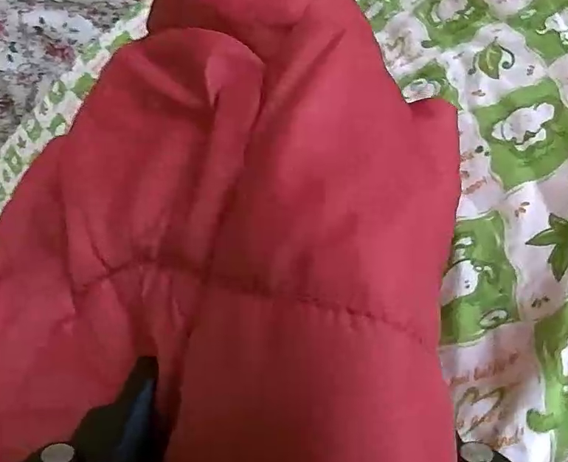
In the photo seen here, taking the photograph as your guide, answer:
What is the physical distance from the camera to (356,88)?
0.12 m

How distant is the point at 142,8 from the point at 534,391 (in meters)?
0.54

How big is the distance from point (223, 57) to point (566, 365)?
136 millimetres

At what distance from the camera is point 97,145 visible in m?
0.15

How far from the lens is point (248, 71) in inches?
5.24

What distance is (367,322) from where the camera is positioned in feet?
0.28

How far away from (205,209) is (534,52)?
15.7 centimetres

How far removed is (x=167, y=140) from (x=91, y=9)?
18.95 inches

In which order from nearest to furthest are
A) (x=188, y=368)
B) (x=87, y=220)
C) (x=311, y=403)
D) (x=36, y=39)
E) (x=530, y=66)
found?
1. (x=311, y=403)
2. (x=188, y=368)
3. (x=87, y=220)
4. (x=530, y=66)
5. (x=36, y=39)

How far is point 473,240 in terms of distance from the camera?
15.5 centimetres

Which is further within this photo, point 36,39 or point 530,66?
point 36,39

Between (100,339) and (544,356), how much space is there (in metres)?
0.13

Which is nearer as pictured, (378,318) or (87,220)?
(378,318)

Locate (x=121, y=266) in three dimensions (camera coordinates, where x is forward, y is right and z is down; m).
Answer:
(0.132, -0.050, 0.011)

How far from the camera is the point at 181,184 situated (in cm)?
13.0

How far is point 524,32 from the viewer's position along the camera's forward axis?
0.572 ft

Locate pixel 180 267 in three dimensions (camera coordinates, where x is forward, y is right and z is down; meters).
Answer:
(0.120, -0.028, 0.010)

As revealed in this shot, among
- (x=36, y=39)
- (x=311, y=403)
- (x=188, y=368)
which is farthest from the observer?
(x=36, y=39)

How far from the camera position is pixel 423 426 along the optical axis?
0.07 meters

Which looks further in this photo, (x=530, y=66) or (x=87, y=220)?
(x=530, y=66)

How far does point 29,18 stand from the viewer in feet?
1.56

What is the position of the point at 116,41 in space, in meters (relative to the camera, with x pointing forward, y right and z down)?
(0.503, -0.205, -0.237)

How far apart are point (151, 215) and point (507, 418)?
0.12 meters
